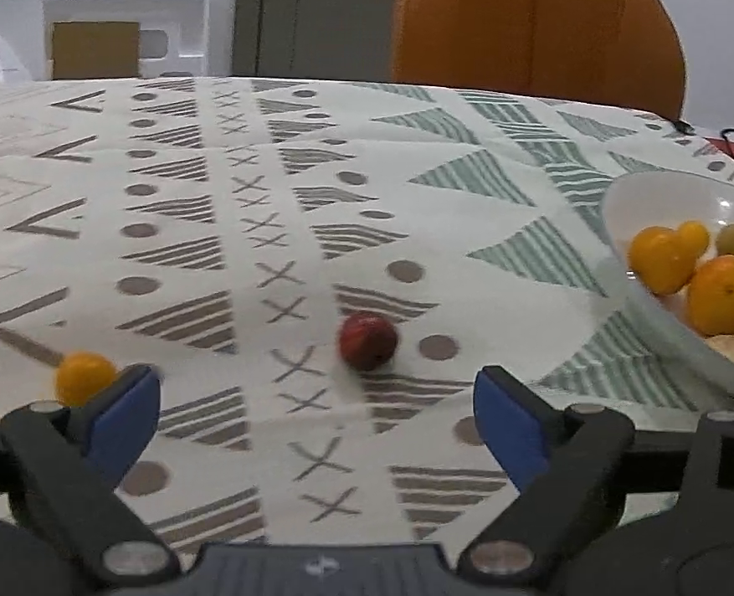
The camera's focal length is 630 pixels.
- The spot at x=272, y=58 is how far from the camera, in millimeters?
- ~1611 millimeters
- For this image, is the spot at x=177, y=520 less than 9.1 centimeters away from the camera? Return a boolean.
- false
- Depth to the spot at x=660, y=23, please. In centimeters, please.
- ~75.9 centimeters
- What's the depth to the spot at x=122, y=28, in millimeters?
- ~1419 millimeters
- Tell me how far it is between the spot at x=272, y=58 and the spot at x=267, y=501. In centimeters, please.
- ~160.3 centimeters
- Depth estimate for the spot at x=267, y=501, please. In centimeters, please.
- ~19.9 centimeters
